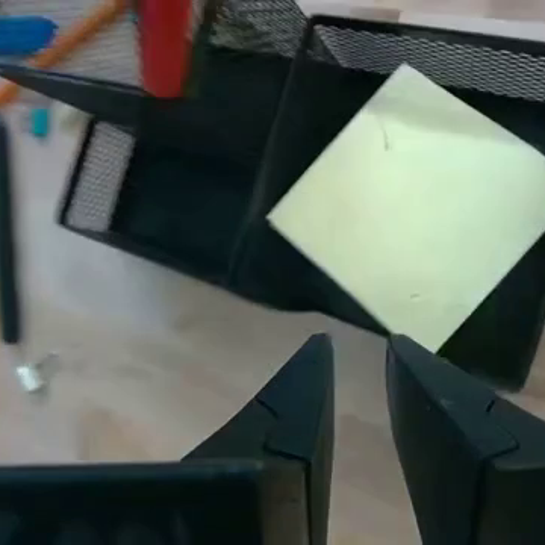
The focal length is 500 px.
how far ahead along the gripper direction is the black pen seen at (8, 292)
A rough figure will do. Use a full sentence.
The approach depth from the fingertips to the black pen seen at (8, 292) is about 16 cm.
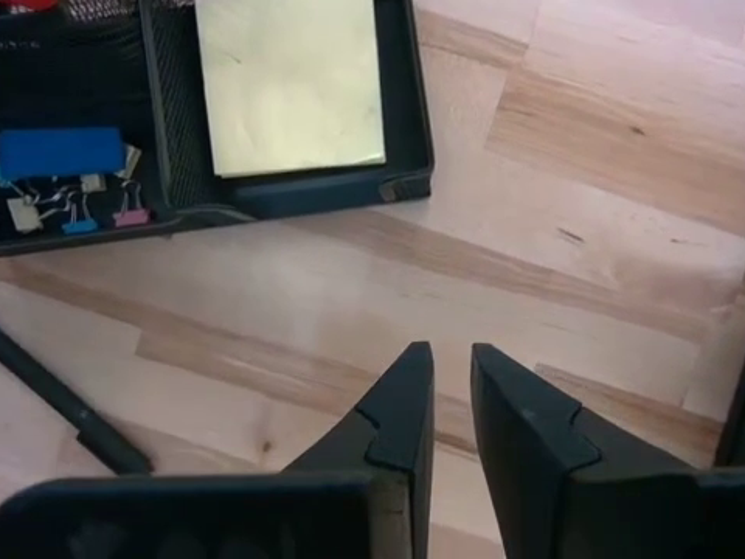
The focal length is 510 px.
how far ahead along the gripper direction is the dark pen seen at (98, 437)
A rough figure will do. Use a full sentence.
The approach depth from the fingertips to the dark pen seen at (98, 437) is about 10 cm.
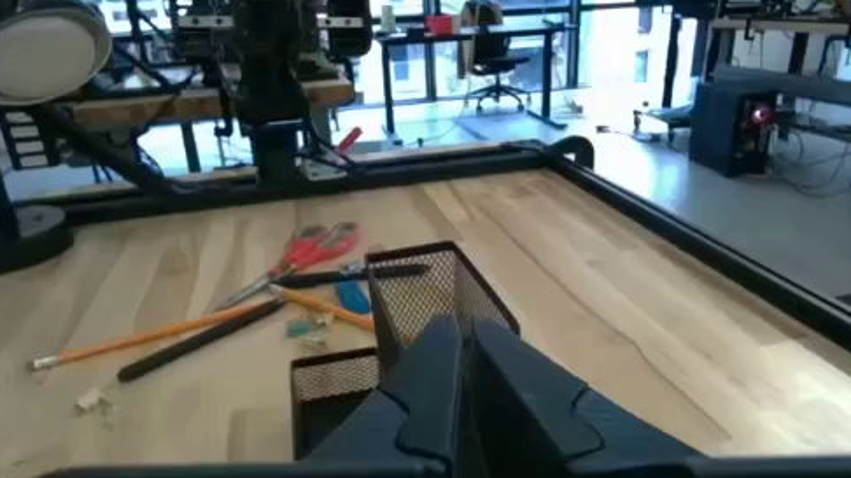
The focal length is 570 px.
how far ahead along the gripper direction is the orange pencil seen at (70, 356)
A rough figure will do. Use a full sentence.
The approach depth from the fingertips to the orange pencil seen at (70, 356) is about 27 cm.
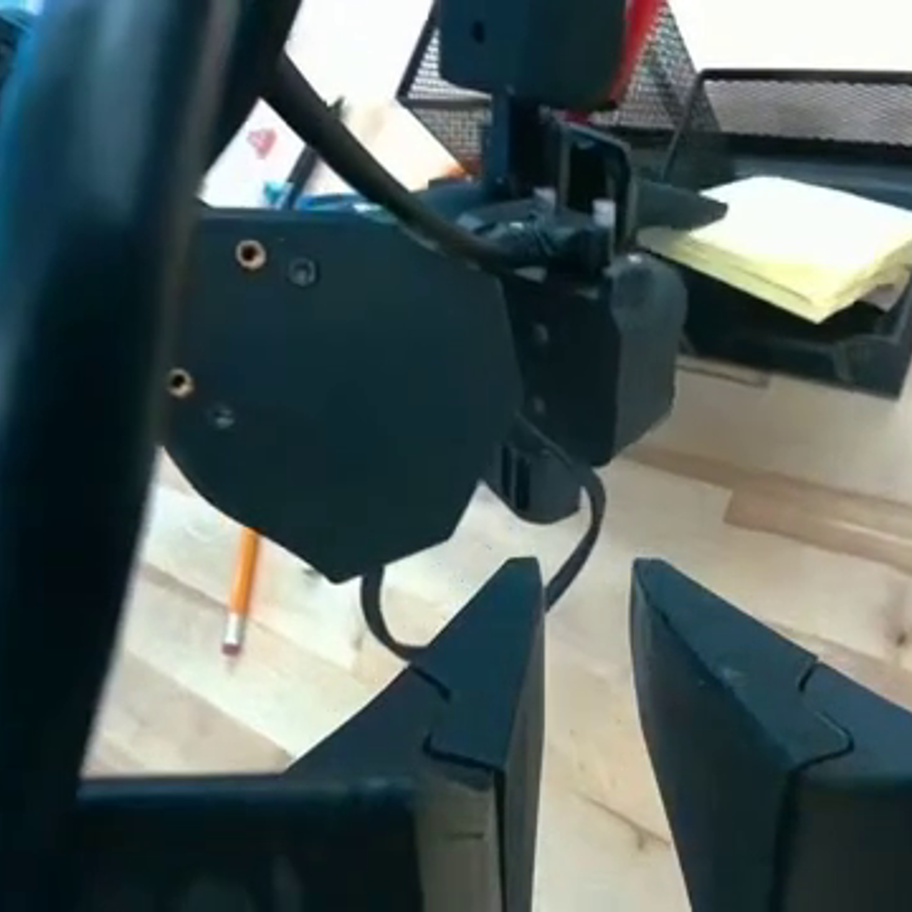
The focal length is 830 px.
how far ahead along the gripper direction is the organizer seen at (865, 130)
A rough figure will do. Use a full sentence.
The approach depth from the fingertips to the organizer seen at (865, 130) is about 27 cm.
